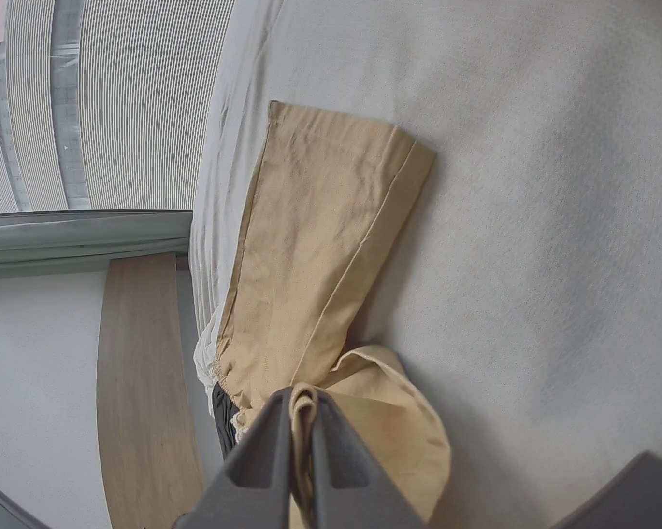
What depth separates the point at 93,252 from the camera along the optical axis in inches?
37.34

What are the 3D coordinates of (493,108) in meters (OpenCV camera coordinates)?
(0.069, -0.063, 0.085)

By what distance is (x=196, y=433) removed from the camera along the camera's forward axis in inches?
29.99

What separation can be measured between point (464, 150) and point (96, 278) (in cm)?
163.5

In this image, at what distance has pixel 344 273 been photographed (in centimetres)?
13.3

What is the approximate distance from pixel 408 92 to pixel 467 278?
10.1 cm

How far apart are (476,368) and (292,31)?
35.0 centimetres

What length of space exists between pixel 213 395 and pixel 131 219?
40.19 inches

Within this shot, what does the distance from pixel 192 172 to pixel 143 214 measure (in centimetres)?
33.0

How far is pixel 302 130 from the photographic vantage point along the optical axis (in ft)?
0.675

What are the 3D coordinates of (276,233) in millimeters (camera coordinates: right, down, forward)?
(-60, -34, 268)

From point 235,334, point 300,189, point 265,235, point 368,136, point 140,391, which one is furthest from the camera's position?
point 140,391

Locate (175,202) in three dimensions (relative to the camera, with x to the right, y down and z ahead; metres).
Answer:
(-0.819, -0.332, 1.156)

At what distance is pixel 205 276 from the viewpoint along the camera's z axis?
727 millimetres

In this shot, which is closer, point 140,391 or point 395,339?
point 395,339

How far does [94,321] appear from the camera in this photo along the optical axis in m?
0.886

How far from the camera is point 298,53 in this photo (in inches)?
8.35

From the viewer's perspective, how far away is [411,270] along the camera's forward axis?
0.133 meters

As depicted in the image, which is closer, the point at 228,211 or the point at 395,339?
the point at 395,339

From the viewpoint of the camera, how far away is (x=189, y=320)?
1.084 meters

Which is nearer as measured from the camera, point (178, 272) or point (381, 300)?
point (381, 300)

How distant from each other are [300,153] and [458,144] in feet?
0.456

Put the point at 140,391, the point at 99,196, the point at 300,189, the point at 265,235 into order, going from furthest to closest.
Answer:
the point at 99,196 → the point at 140,391 → the point at 265,235 → the point at 300,189
